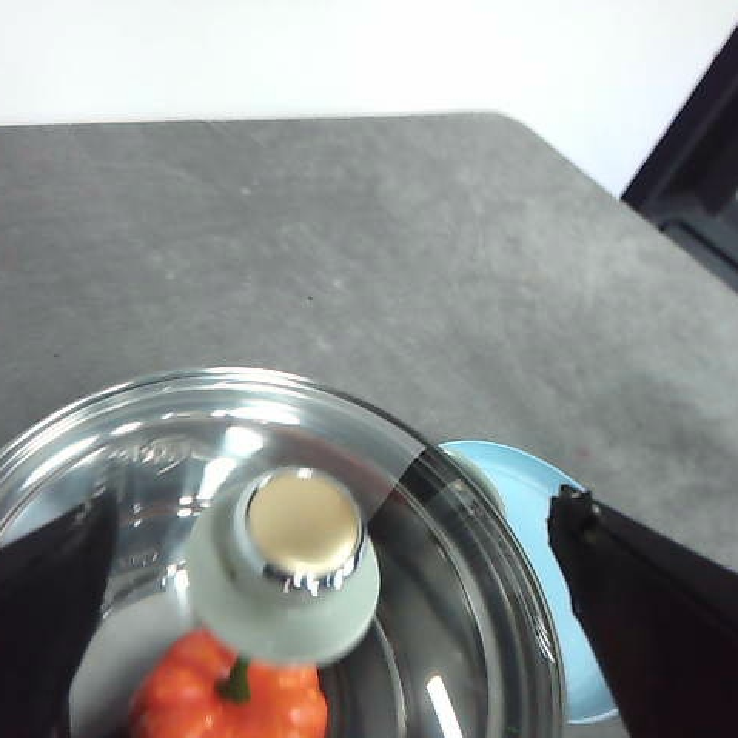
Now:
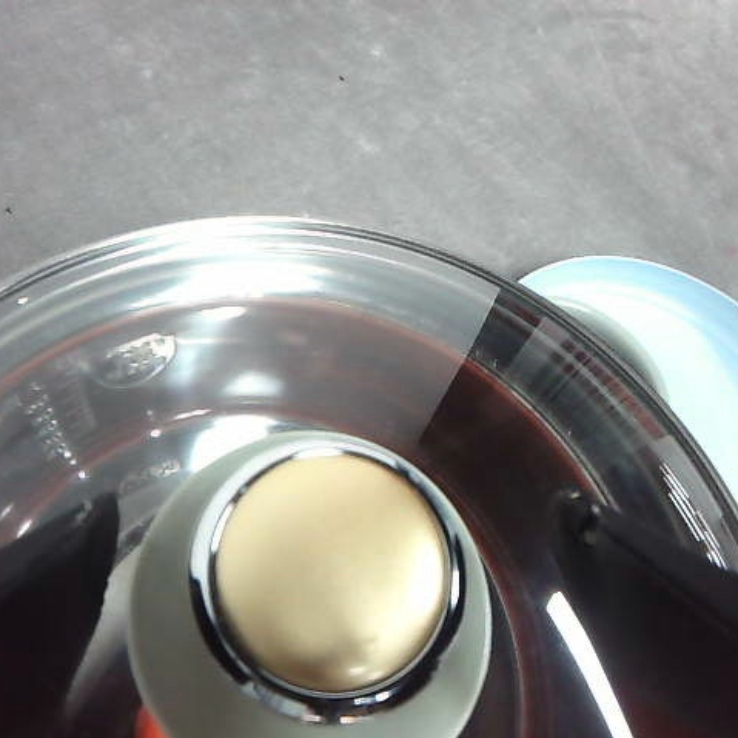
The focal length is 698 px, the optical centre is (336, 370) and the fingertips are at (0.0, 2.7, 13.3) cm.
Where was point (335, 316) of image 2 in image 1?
[301, 441]
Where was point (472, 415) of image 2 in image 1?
[396, 536]
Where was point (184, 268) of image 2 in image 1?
[207, 396]
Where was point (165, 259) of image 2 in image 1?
[195, 388]
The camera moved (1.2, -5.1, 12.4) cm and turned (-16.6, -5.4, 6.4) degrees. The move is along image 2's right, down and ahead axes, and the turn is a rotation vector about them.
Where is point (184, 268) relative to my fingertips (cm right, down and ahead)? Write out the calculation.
Same point in image 1: (207, 396)
Lens distortion: small
Corrected for the turn = (207, 396) rotated by (16.6, 5.4, -6.4) degrees = (264, 202)
Disparity in x = 264 - 184 = 80 px
Pixels from centre = 264 - 336 = -72 px
Depth = (focal length * move right - pixels from centre * move ahead) / disparity = (698 * 1.2 - (-72) * 12.4) / 80 = (837.6 - (-892.8)) / 80 = 1730.4 / 80 = 21.6 cm
Right of the camera = (x - centre x) * depth / focal length = (184 - 336) * 21.6 / 698 = -4.7 cm
Down from the camera = (y - centre y) * depth / focal length = (268 - 370) * 21.6 / 698 = -3.2 cm
From the fingertips = (right, down, depth) - fingertips = (-4.7, -3.2, 21.6) - (0.0, 2.7, 13.3) = (-4.7, -5.9, 8.3) cm
Would the fingertips close on that exact spot? no
